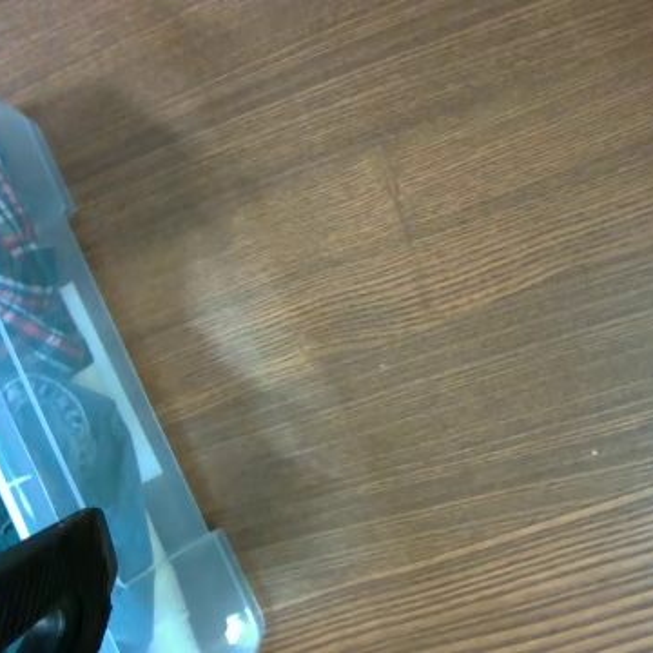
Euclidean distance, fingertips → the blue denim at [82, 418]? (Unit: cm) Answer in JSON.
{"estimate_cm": 22.5}
